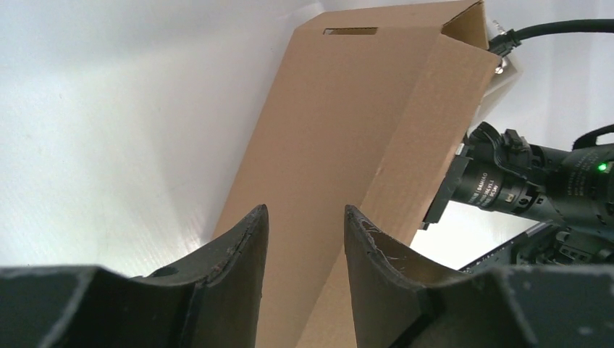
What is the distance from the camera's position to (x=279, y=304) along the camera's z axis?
0.190 m

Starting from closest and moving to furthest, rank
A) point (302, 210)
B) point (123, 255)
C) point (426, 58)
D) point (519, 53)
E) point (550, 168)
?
point (426, 58) → point (302, 210) → point (550, 168) → point (123, 255) → point (519, 53)

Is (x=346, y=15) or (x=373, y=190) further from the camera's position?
(x=346, y=15)

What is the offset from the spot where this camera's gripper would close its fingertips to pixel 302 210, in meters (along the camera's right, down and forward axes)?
(-0.002, 0.004, 0.042)

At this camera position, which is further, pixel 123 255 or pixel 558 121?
pixel 558 121

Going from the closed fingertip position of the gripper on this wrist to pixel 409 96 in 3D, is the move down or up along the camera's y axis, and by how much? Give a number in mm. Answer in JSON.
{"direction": "up", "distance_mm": 55}

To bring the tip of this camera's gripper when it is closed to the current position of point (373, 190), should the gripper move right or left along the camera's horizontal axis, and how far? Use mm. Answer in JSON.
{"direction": "right", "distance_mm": 35}

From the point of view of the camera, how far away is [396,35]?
16.2cm

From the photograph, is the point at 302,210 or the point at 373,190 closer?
the point at 373,190

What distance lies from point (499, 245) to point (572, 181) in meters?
0.309

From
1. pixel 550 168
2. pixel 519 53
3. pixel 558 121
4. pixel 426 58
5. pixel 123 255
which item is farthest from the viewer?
pixel 558 121

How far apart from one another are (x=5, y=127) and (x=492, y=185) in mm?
337

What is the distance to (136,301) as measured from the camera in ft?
0.134

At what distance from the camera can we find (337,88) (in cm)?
19.1

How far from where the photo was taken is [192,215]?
268mm

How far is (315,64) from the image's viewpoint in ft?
0.712

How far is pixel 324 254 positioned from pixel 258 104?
0.482 feet

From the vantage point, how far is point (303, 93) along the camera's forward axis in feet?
0.724

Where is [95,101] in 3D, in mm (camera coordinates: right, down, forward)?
(-151, -52, 218)

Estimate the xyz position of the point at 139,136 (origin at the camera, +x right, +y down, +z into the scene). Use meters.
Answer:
(-0.129, -0.029, 0.235)

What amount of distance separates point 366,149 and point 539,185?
5.61 inches

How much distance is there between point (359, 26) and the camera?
0.622 ft

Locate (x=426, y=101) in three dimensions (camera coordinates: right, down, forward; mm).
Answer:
(57, -36, 149)

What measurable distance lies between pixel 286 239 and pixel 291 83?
0.118m

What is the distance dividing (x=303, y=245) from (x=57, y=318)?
0.157 meters

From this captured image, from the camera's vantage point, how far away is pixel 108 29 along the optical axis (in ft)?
0.687

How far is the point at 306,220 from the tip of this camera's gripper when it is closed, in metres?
0.038
